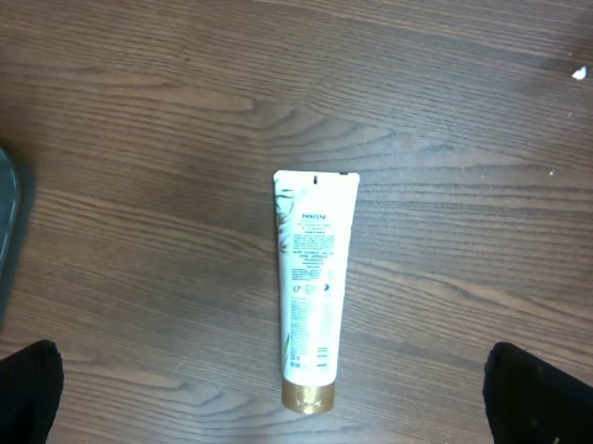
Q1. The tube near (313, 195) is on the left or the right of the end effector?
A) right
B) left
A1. A)

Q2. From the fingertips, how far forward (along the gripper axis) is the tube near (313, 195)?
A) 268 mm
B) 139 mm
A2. A)

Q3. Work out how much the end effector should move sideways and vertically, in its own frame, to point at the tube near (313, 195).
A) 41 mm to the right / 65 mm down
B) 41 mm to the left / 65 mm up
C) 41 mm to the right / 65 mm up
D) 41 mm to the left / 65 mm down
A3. A)

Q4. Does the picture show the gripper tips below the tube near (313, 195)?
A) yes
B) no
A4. A)

